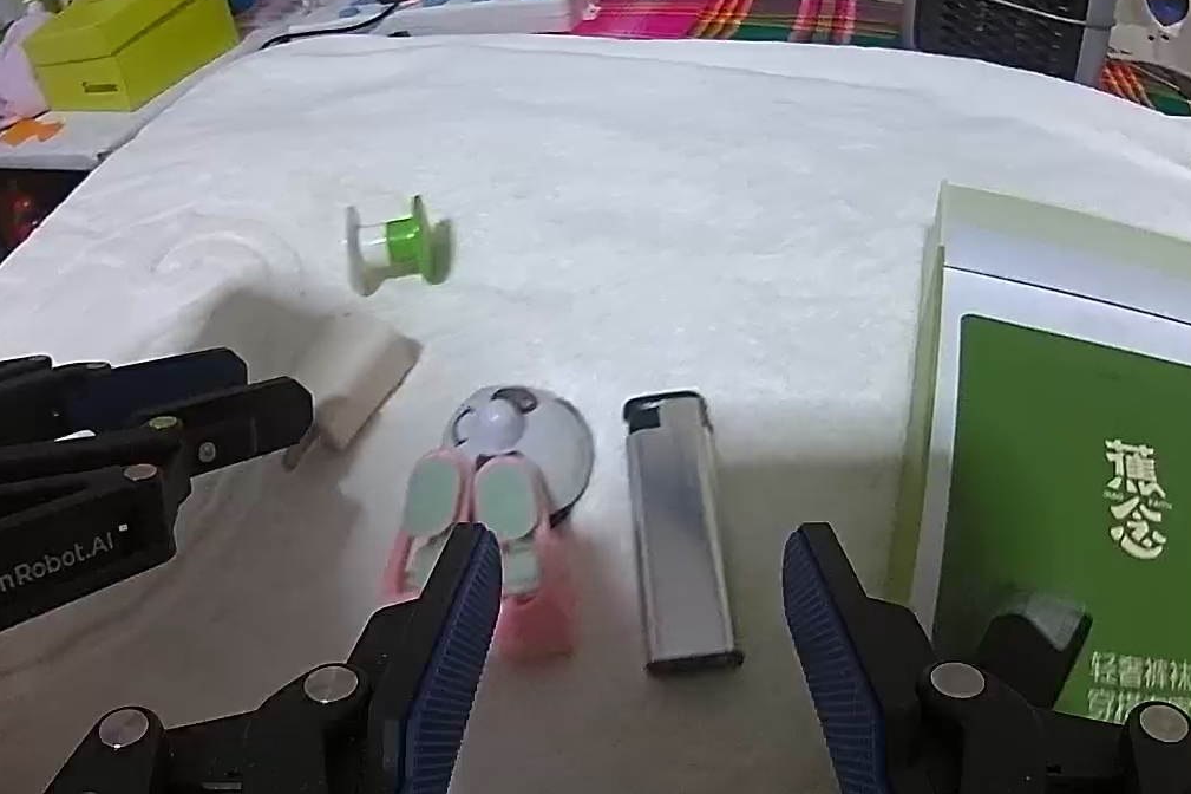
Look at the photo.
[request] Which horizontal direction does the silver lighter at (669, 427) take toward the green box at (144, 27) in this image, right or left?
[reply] left
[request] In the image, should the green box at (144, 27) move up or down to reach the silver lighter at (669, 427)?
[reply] down
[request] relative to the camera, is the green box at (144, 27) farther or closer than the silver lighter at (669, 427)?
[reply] farther
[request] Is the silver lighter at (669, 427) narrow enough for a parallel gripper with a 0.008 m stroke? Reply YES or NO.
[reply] NO.
